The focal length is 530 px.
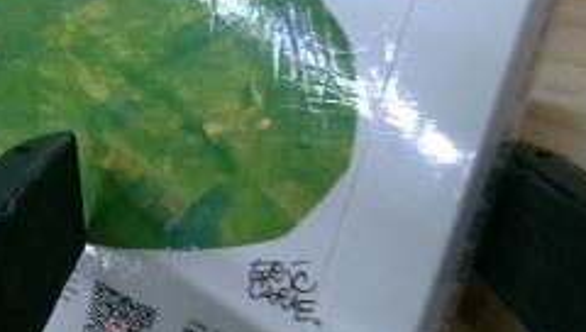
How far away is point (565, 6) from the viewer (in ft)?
0.45

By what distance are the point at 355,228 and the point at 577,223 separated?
0.03 meters

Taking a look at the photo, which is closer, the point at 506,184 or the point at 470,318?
the point at 506,184

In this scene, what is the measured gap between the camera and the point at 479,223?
0.08m

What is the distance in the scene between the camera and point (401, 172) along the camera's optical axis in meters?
0.08

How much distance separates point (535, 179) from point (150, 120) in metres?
0.06

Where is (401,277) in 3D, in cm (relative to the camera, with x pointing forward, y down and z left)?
(7.6, 1.5, -1.5)

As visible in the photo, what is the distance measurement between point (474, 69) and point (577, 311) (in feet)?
0.12

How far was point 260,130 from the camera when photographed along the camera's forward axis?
81mm

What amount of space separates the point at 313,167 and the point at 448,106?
0.074 ft

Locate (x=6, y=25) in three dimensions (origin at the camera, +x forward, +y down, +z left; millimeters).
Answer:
(102, -29, 59)

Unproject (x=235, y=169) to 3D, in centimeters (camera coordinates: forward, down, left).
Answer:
(8.8, 0.1, 1.0)

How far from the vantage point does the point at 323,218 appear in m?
0.08

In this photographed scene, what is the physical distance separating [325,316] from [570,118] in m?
0.08

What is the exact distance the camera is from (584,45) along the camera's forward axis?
12.9 centimetres

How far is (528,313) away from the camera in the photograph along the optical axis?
0.260 feet

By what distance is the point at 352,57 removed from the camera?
0.275 ft

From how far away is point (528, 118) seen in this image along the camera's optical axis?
12.5cm

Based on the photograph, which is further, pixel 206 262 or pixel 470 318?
pixel 470 318

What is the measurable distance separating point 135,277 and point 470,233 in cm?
5.1
